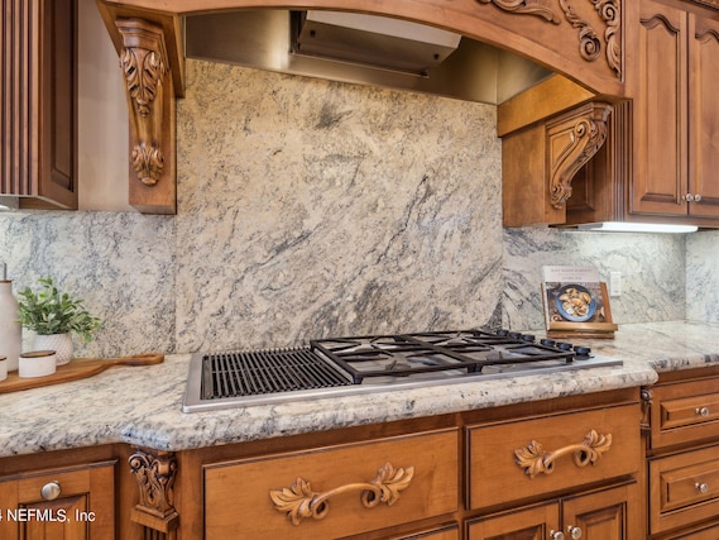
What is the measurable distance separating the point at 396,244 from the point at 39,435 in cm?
121

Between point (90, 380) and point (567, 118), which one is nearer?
point (90, 380)

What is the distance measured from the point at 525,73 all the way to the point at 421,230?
2.35ft

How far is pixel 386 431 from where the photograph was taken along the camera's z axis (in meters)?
0.91

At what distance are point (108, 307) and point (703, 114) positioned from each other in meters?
2.39

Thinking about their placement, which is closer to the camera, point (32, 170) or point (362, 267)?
point (32, 170)

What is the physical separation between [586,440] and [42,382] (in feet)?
4.44

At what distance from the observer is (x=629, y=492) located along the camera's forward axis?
1146mm

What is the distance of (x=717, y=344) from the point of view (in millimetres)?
1507

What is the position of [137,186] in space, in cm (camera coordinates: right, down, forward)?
(-61, -23, 116)

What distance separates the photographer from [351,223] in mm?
1580

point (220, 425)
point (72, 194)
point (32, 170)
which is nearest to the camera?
point (220, 425)

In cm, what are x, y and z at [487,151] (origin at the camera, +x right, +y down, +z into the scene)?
(55, -51, 181)

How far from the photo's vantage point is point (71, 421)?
0.79 meters

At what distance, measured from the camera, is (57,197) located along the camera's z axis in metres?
1.07

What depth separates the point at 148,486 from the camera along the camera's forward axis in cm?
79

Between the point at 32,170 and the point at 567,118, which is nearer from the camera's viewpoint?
the point at 32,170

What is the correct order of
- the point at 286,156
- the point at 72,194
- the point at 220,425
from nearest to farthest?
the point at 220,425, the point at 72,194, the point at 286,156

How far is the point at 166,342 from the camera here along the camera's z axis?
53.5 inches

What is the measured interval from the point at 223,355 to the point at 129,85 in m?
0.77

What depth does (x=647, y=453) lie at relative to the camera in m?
1.25

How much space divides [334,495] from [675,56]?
207cm

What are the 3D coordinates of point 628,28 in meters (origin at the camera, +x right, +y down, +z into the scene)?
(0.81, -0.73, 1.27)
